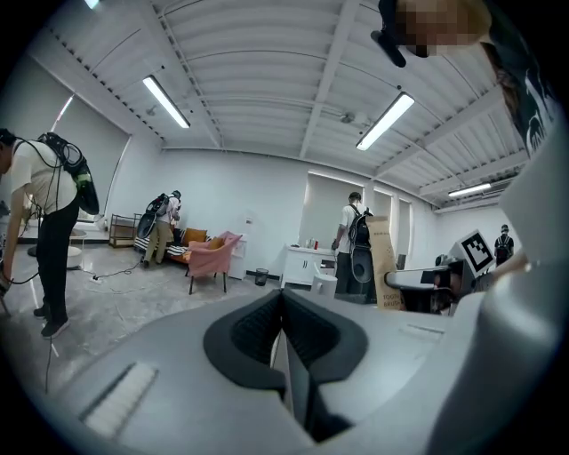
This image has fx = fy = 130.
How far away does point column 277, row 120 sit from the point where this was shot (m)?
2.021 metres or so.
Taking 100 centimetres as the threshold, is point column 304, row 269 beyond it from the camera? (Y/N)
Y
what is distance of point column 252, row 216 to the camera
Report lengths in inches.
Its depth is about 102.8 inches.
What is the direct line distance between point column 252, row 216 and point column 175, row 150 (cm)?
The distance is about 298.2 centimetres.
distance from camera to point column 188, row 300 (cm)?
I'd say 127.4 centimetres.
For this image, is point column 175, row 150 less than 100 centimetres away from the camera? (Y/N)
N
